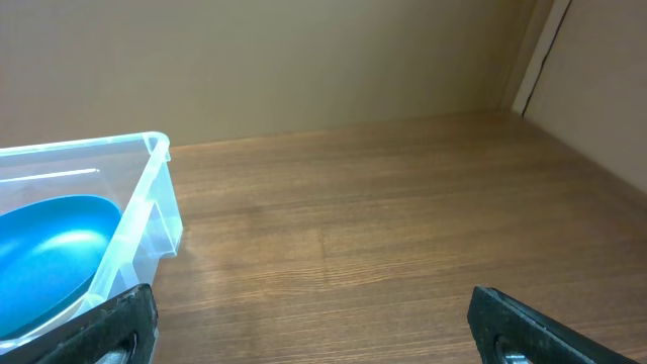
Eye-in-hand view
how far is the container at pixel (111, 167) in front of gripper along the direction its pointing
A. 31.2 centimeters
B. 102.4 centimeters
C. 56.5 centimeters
A. 31.2 centimeters
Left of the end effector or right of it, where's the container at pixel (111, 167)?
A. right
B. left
B. left
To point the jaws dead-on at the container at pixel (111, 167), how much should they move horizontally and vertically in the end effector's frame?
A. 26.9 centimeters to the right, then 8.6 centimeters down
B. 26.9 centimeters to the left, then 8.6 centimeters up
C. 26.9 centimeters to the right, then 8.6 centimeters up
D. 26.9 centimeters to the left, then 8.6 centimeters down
D. 26.9 centimeters to the left, then 8.6 centimeters down
